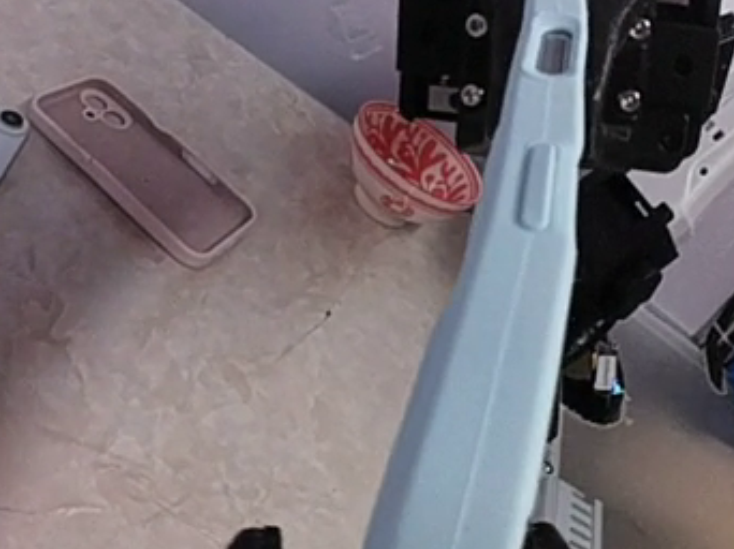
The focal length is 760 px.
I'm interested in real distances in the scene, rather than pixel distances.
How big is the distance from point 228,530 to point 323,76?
0.52 metres

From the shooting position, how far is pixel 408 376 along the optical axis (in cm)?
47.4

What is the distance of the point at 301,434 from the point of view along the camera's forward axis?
0.39 metres

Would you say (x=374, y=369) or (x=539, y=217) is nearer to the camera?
(x=539, y=217)

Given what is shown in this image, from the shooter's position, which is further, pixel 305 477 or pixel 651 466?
pixel 651 466

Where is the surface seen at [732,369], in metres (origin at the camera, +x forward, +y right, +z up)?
(0.746, 0.388, -0.110)

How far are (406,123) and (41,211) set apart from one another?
12.64 inches

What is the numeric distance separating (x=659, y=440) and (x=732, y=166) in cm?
23.7

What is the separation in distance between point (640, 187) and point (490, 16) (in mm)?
324

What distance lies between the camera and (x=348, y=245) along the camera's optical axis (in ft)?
1.77

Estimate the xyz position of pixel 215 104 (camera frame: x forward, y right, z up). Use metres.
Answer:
(0.565, -0.117, 0.129)

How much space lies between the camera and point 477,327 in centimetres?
7.0

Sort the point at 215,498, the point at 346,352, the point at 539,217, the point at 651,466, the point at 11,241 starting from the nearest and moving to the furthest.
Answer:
1. the point at 539,217
2. the point at 215,498
3. the point at 11,241
4. the point at 346,352
5. the point at 651,466

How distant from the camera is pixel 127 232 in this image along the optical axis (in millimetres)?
417

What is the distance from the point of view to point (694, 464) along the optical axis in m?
0.59

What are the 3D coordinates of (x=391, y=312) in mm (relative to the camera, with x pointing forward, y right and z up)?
(512, 17, -25)

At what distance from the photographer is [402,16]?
0.744ft

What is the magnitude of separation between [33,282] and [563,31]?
1.013 ft

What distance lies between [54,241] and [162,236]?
0.215 ft

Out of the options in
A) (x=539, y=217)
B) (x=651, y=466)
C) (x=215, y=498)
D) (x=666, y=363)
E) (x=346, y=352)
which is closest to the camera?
(x=539, y=217)

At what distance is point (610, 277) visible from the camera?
1.608ft

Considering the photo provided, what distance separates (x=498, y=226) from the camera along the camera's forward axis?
0.08 meters

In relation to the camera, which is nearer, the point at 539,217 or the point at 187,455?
the point at 539,217
